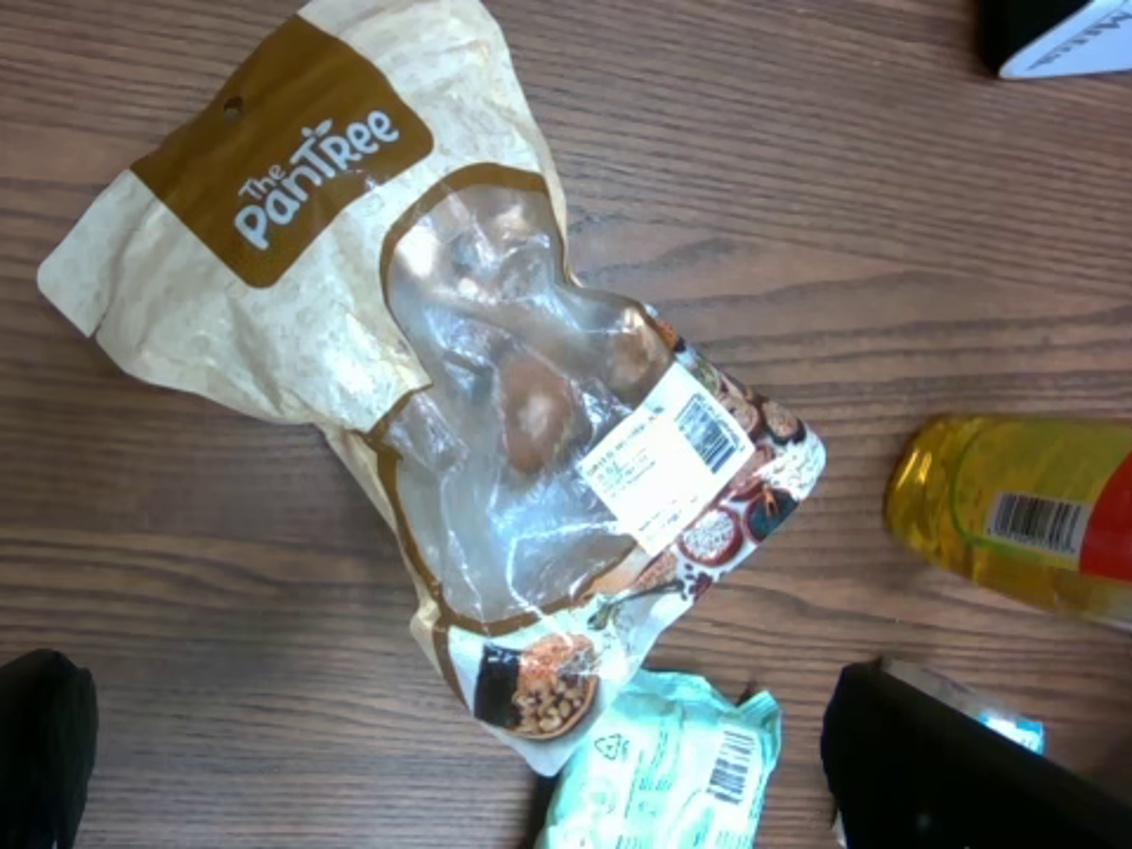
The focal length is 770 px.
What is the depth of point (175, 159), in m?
0.217
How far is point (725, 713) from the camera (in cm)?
26.9
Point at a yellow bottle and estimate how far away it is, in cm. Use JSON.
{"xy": [1050, 505], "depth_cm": 22.9}
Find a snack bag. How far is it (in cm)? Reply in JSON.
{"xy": [312, 272], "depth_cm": 20.0}
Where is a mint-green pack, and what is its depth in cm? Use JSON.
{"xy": [668, 769], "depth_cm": 25.9}
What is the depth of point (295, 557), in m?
0.254
